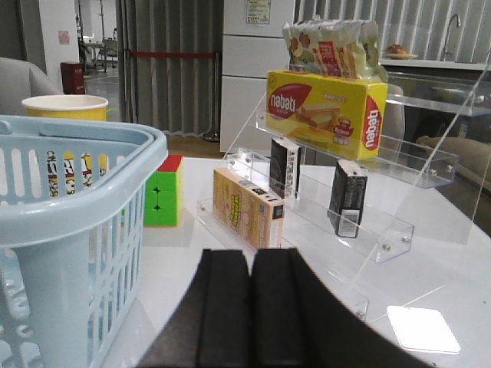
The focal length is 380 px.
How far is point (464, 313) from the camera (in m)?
0.42
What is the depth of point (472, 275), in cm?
49.9
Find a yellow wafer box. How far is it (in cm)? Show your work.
Location: (333, 114)
Edges: (319, 147), (328, 76)
Apparent size = √((328 - 319)² + (147 - 76)²) = 72 px
Actual size ≈ 9.3 cm
Depth = focal length · actual size / apparent size = 380 · 9.3 / 72 = 49.1 cm
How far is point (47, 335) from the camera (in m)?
0.26
